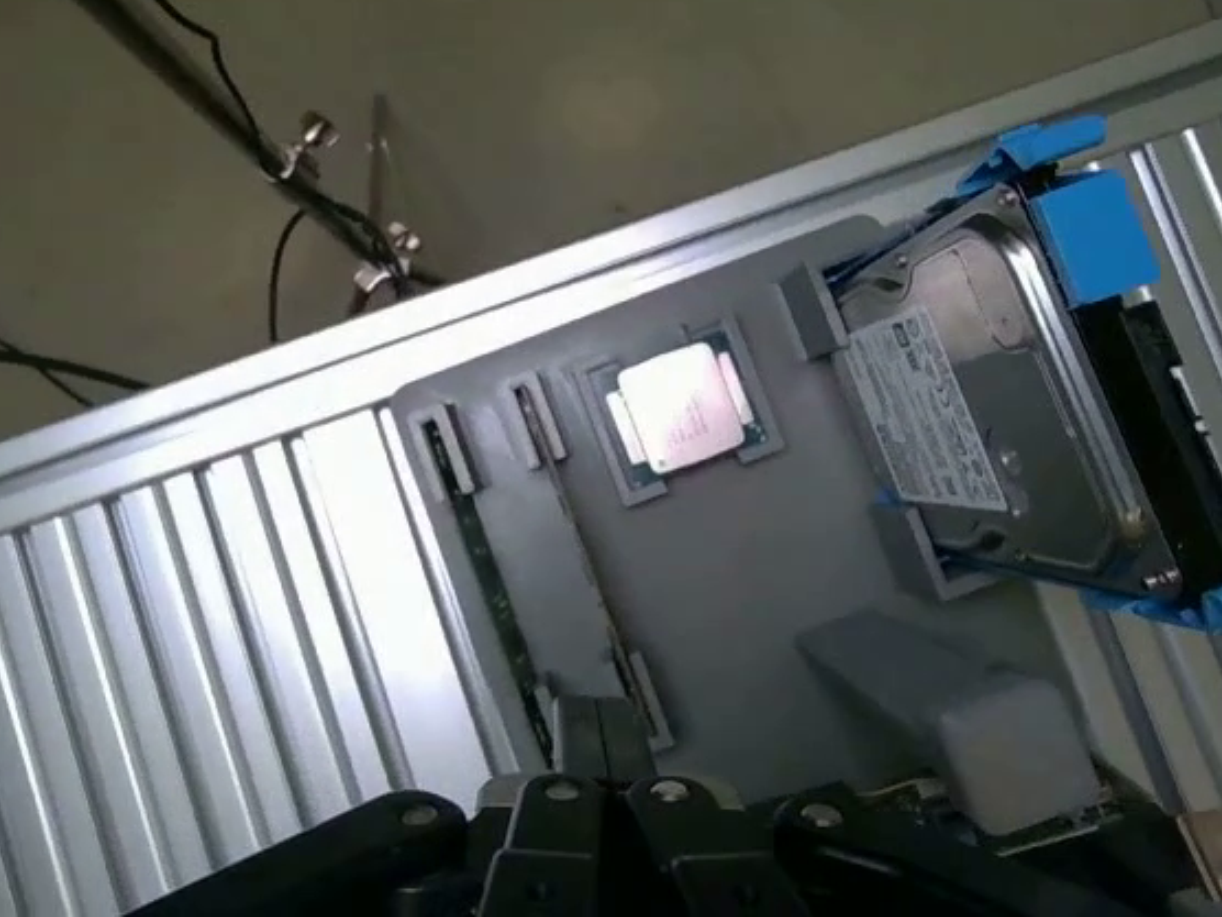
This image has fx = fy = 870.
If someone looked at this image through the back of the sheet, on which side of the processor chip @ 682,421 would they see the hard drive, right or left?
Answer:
Left.
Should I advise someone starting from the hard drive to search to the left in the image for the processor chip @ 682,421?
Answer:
Yes.
